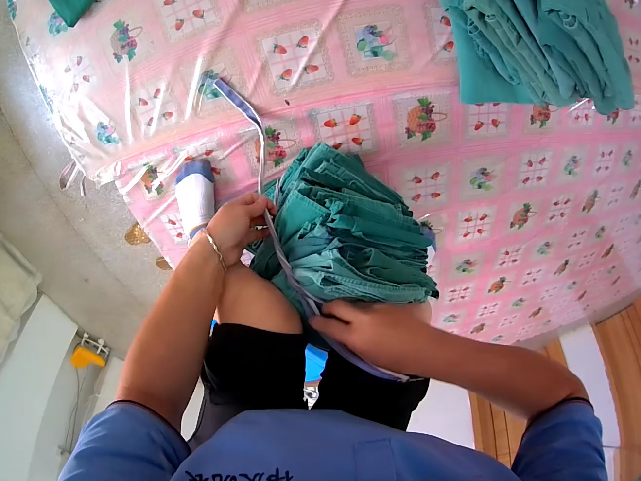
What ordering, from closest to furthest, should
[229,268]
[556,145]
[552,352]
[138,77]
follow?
[229,268] < [138,77] < [556,145] < [552,352]

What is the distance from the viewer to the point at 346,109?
1.615ft

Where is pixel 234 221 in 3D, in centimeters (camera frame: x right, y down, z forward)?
(-10.7, -2.3, 36.3)

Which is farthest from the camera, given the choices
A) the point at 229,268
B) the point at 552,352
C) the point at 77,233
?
the point at 552,352

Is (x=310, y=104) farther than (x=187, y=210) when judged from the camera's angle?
No

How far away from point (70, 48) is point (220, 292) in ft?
1.95

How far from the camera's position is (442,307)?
3.139 ft

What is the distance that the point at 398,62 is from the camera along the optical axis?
1.398 ft

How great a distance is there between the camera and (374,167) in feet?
1.91

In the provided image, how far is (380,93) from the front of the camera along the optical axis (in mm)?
469

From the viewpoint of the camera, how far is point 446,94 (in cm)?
46.4

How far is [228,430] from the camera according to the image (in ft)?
0.62

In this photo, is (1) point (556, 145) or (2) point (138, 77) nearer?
(2) point (138, 77)

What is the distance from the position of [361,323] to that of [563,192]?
2.373 ft

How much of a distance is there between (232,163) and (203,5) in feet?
1.06

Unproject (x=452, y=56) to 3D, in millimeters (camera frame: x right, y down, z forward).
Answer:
(237, -309, 407)

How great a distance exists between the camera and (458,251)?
29.84 inches

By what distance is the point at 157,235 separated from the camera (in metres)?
0.73

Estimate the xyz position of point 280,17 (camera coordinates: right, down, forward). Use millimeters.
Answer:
(-56, -352, 373)

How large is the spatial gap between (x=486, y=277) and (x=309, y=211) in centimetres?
75.3

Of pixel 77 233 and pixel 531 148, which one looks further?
pixel 77 233

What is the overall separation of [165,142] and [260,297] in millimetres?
404

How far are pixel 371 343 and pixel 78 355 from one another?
3.17m
